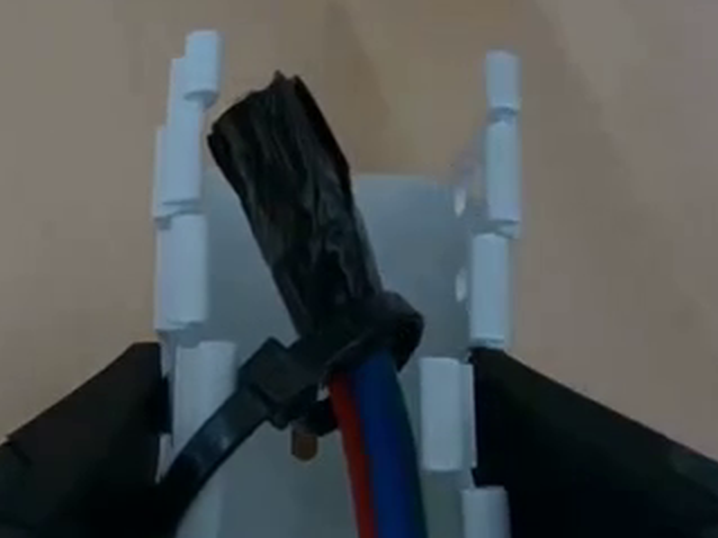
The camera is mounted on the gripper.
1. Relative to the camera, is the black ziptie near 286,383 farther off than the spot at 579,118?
nope
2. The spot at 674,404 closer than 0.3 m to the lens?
yep
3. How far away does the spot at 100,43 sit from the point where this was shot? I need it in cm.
about 12.0 cm
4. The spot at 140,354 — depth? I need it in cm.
about 9.8 cm
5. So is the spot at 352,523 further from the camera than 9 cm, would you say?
yep
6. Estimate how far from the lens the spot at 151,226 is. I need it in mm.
about 117 mm
